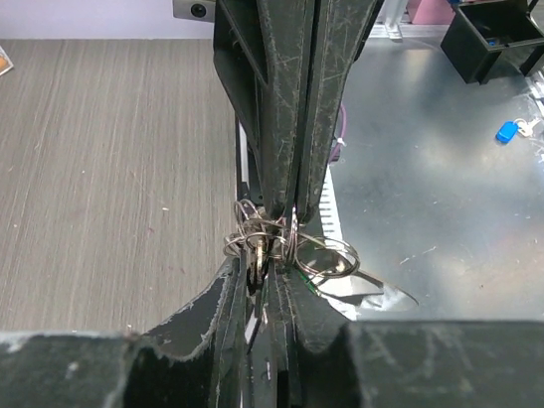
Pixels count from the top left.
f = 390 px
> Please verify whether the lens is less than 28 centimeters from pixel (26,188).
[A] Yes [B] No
B
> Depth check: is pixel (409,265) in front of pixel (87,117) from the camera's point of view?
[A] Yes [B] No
A
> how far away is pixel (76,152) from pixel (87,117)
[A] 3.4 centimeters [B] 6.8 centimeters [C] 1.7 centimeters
B
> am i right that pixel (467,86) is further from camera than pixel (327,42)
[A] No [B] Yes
B
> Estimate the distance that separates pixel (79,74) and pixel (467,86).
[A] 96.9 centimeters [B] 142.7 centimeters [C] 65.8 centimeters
C
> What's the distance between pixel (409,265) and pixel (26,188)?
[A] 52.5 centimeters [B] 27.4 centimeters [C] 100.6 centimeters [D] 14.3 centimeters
A
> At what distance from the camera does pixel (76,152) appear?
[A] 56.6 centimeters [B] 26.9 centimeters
A
